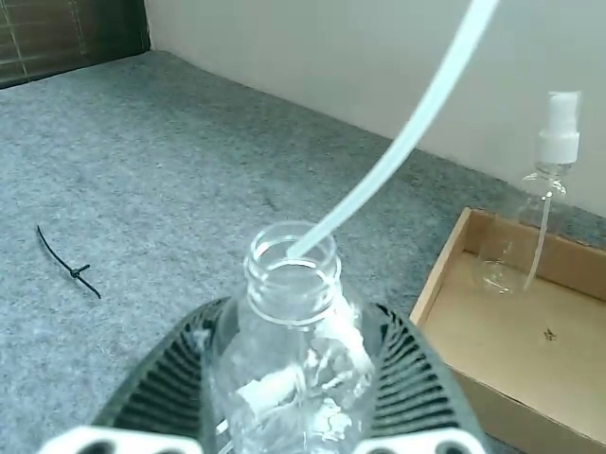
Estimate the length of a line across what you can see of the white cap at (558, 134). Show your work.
True size ≈ 4.1 cm
Endpoints: (557, 163), (562, 92)
Size in pixels = sqrt((562 - 557)^2 + (163 - 92)^2) = 71 px
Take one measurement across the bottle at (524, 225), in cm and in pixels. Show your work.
True size ≈ 13.9 cm
Endpoints: (495, 290), (578, 110)
Size in pixels = sqrt((578 - 495)^2 + (290 - 110)^2) = 198 px
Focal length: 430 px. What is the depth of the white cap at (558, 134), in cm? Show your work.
Distance from the camera = focal length * true size / size in pixels = 430 * 4.1 / 71 = 24.8 cm
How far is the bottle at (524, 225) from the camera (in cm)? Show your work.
Distance from the camera = focal length * true size / size in pixels = 430 * 13.9 / 198 = 30.2 cm
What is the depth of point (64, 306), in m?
0.292
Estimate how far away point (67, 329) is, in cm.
27.7
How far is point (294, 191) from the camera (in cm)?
41.3
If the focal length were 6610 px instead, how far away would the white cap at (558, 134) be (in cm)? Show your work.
Distance from the camera = focal length * true size / size in pixels = 6610 * 4.1 / 71 = 381.7 cm
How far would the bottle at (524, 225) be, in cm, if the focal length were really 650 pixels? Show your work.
Distance from the camera = focal length * true size / size in pixels = 650 * 13.9 / 198 = 45.6 cm
